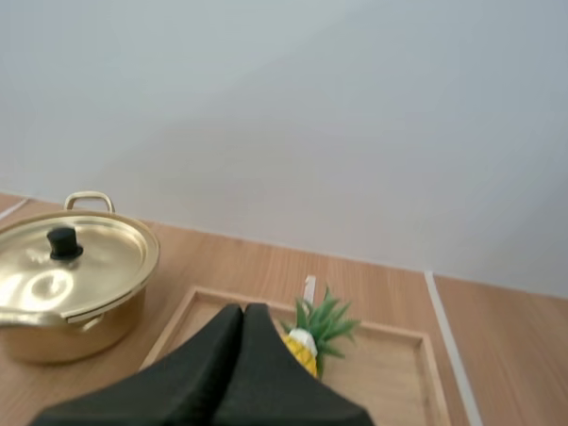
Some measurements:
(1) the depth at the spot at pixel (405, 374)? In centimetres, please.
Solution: 34.7cm
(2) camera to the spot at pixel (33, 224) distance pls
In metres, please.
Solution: 0.383m
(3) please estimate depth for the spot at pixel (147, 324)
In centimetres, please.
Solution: 37.7cm
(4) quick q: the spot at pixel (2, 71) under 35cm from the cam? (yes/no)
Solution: no
